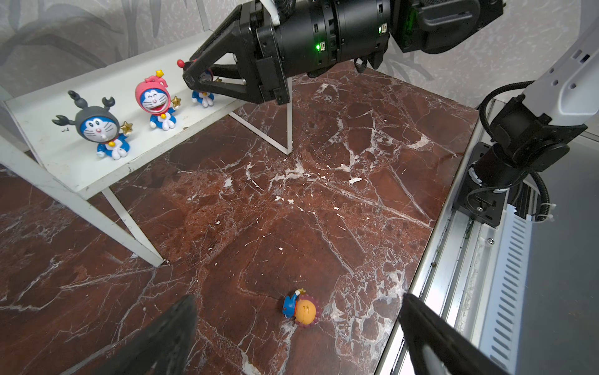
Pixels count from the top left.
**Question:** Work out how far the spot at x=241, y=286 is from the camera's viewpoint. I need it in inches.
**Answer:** 11.7in.

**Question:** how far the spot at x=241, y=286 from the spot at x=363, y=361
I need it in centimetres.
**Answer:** About 17.8cm, straight-line.

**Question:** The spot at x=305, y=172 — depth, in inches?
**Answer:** Its depth is about 16.4in.

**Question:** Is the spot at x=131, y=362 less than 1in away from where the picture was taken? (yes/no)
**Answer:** No.

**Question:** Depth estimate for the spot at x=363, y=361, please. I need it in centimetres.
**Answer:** The camera is 25.4cm from the spot at x=363, y=361.

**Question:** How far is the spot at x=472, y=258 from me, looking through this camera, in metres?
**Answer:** The depth is 0.328m.

